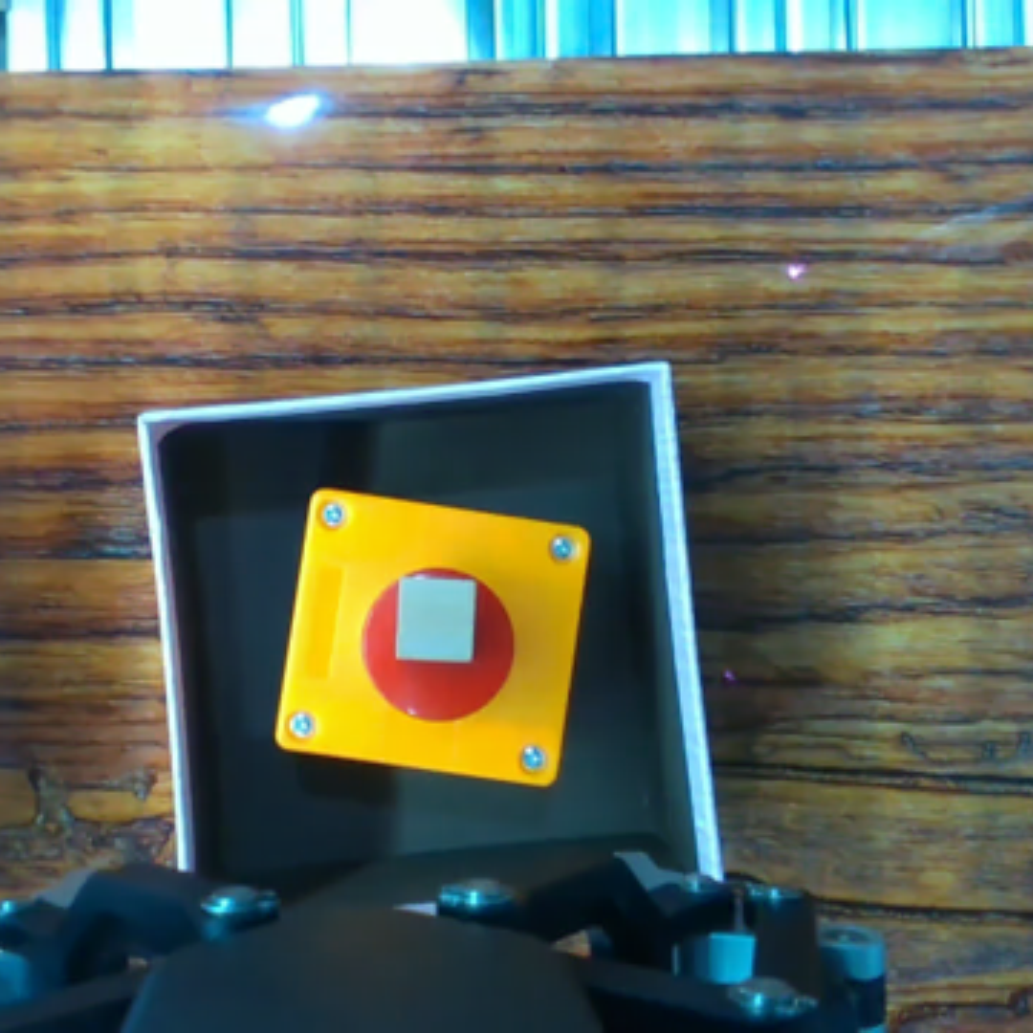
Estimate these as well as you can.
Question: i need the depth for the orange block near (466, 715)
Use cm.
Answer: Somewhere near 33.6cm.

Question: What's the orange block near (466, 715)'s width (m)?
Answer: roughly 0.077m

